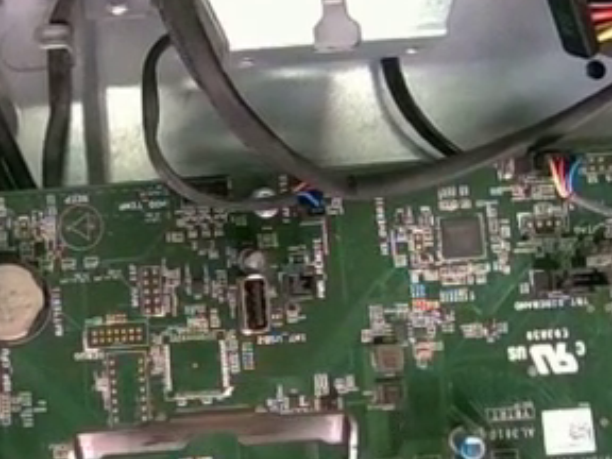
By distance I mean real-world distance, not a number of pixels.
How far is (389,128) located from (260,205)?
63mm

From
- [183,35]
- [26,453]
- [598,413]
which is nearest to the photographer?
[183,35]

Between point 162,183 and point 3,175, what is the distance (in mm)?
48

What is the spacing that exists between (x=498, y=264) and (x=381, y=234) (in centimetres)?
3.2

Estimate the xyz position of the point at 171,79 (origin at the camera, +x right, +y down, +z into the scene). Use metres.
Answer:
(-0.040, -0.044, 0.244)

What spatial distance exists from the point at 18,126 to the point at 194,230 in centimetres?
6.3

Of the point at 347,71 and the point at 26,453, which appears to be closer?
the point at 26,453

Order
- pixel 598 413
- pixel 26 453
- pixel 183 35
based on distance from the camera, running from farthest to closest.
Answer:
pixel 598 413
pixel 26 453
pixel 183 35

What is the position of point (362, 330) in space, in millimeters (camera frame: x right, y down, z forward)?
(14, 27, 230)

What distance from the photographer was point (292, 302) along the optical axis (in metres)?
0.23

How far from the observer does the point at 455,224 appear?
23.5 centimetres

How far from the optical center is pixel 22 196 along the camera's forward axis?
0.22 m

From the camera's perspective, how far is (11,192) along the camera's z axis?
0.725 feet

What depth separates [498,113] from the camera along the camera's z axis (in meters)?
0.25

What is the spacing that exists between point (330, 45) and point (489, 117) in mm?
111

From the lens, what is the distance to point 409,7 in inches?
6.08

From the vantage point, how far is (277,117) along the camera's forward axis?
246 millimetres

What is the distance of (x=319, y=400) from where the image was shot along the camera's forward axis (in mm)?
226

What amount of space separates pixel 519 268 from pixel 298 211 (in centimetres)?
6.1

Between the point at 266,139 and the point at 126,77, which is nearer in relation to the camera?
the point at 266,139

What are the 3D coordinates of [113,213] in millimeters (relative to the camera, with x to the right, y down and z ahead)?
(-52, -4, 224)

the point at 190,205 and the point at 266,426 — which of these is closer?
the point at 266,426

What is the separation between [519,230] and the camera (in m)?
0.24
